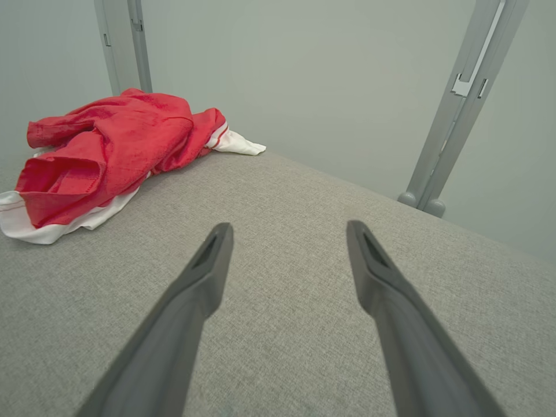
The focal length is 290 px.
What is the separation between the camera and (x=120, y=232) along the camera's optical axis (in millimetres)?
276

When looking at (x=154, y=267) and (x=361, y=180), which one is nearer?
(x=154, y=267)

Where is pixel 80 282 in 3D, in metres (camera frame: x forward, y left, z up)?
(0.228, 0.159, -0.060)

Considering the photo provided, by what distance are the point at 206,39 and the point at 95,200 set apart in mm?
739

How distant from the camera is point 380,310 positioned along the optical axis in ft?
0.254

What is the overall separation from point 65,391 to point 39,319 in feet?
0.210

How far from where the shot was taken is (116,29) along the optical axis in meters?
0.905

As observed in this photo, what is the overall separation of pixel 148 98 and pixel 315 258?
34.6 centimetres

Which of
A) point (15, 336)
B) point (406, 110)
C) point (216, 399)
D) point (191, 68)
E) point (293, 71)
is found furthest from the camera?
point (191, 68)

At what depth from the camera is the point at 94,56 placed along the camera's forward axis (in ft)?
2.912

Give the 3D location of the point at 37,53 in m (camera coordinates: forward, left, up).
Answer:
(0.776, 0.679, 0.439)

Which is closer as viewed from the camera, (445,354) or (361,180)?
(445,354)

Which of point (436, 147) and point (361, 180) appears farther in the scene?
point (361, 180)

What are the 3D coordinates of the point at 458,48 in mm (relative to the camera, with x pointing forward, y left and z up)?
(509, -331, 293)

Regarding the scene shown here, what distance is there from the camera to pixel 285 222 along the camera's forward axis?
307 mm

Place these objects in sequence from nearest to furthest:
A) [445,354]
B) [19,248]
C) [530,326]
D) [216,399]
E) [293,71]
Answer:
[445,354] < [216,399] < [530,326] < [19,248] < [293,71]

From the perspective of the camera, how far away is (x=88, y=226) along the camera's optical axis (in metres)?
0.267

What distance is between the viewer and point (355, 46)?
1.981 ft

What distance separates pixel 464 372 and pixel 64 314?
250 mm

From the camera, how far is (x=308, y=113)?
73.4 cm

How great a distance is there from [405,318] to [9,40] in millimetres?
1093

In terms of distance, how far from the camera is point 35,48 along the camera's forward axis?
30.19 inches

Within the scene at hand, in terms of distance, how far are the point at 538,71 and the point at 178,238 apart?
629mm
